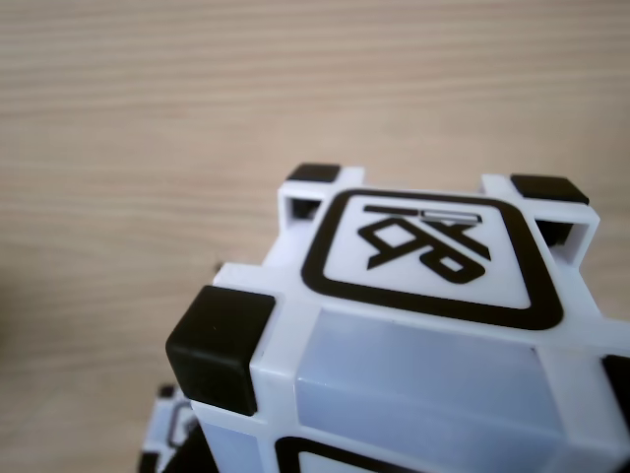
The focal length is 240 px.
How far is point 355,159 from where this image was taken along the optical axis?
0.14m

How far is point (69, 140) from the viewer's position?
0.408ft

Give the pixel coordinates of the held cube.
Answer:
(423,296)
